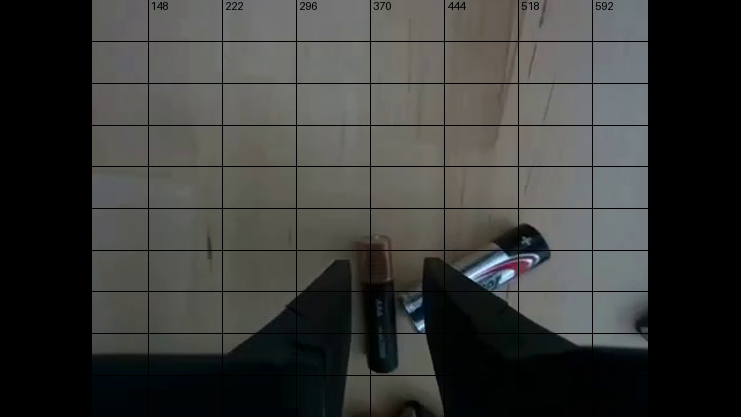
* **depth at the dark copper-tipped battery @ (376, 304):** 12.0 centimeters
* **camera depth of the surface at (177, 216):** 10.8 centimeters
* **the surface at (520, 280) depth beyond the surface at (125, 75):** 3.7 centimeters
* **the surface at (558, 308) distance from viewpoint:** 14.2 centimeters
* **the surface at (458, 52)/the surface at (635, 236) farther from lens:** the surface at (635, 236)
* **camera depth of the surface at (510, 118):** 12.7 centimeters
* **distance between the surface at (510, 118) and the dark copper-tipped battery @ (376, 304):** 7.4 centimeters
